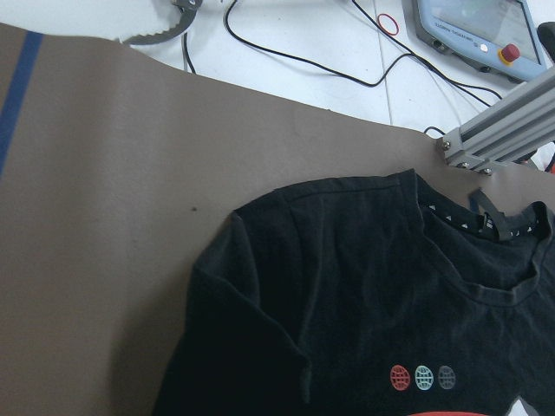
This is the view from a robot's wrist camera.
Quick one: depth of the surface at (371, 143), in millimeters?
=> 378 millimeters.
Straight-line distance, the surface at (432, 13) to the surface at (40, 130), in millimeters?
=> 633 millimeters.
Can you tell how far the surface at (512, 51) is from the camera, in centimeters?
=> 68.3 centimeters.
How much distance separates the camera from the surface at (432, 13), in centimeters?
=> 65.9 centimeters.
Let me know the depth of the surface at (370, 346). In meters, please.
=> 0.298 meters.
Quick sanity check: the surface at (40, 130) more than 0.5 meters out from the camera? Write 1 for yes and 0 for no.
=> 0
